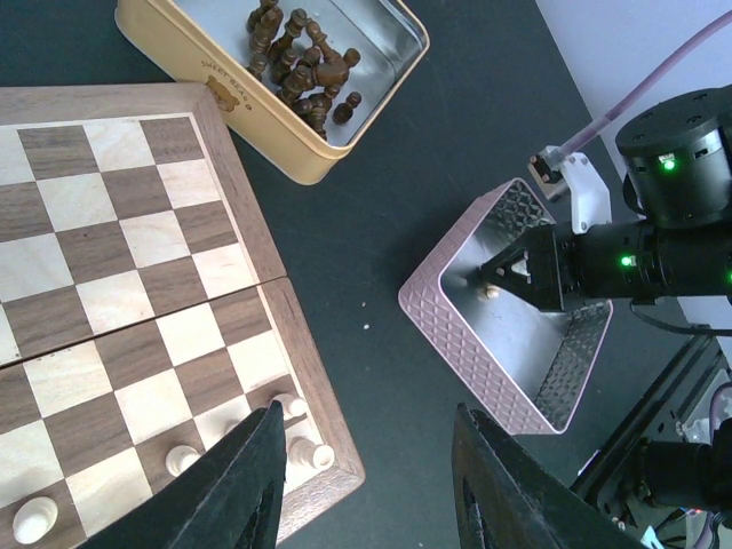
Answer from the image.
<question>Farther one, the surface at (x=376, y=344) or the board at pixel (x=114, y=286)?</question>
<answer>The surface at (x=376, y=344)</answer>
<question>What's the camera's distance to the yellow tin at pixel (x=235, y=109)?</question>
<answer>31.1 centimetres</answer>
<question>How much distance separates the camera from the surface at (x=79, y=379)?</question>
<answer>21.9 centimetres</answer>
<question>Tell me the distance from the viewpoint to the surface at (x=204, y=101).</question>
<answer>29.6 centimetres</answer>
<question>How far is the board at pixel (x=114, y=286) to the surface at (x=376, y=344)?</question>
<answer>18.5 centimetres</answer>
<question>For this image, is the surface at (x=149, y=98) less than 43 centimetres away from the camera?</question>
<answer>Yes</answer>
